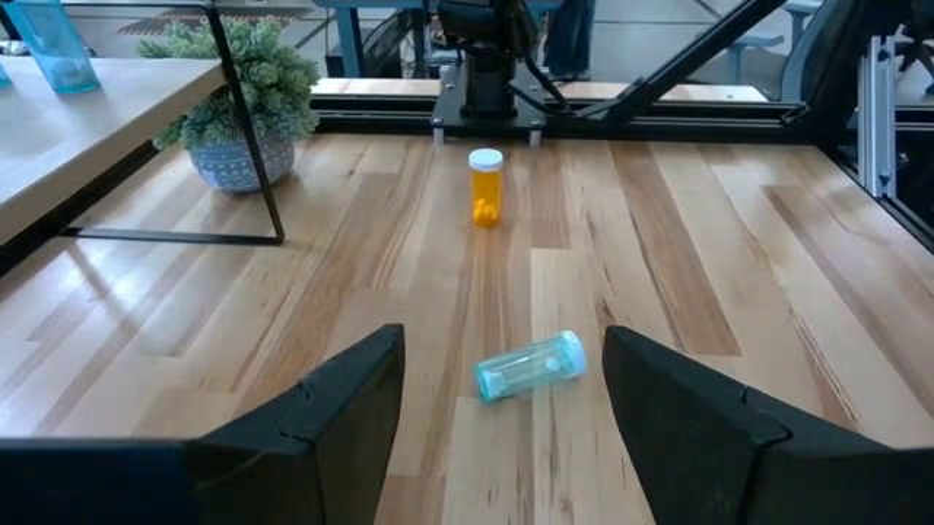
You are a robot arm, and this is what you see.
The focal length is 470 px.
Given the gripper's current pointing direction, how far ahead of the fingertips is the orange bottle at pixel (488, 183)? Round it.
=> 0.29 m
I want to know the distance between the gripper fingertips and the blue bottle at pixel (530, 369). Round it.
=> 0.17 m
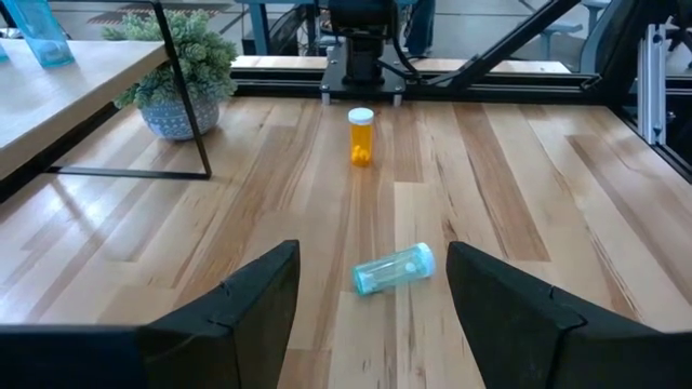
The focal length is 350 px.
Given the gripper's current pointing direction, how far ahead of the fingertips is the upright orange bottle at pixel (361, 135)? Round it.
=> 0.29 m
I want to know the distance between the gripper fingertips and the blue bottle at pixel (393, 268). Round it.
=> 0.17 m
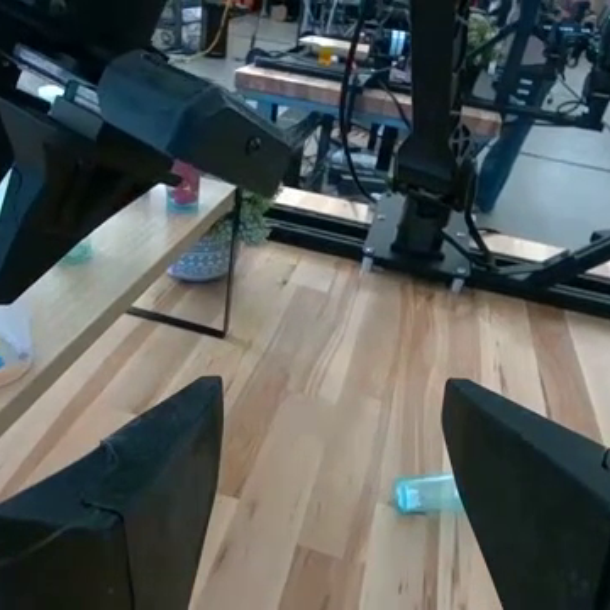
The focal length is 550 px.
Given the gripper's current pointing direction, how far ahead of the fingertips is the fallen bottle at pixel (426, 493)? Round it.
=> 0.21 m
